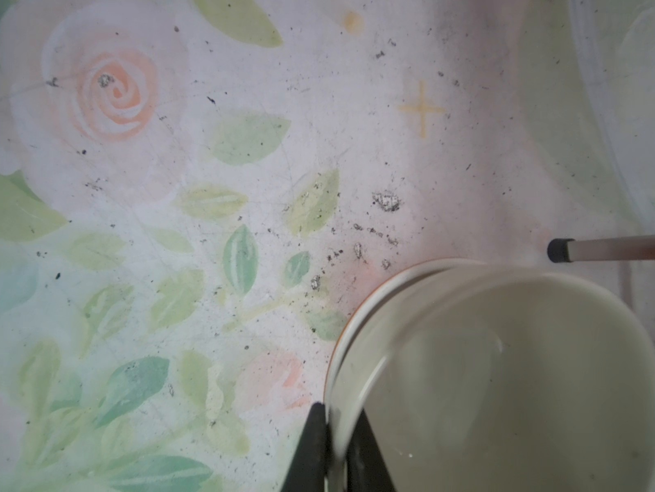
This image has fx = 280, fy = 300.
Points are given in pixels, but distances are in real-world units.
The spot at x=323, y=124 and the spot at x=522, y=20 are 15 cm apart.
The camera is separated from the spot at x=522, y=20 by 19 cm.
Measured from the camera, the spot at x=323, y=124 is 17 cm away.
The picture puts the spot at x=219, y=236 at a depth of 16 cm.
